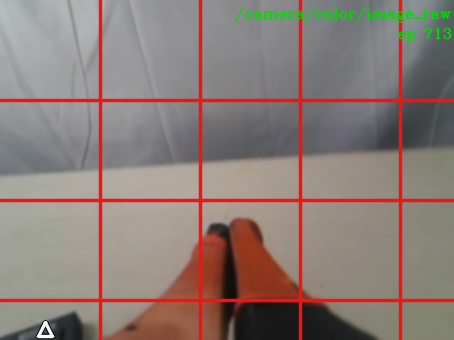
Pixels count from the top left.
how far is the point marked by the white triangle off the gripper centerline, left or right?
20 centimeters to the left, more or less.
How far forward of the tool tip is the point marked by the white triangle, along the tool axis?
Roughly 19 centimeters.
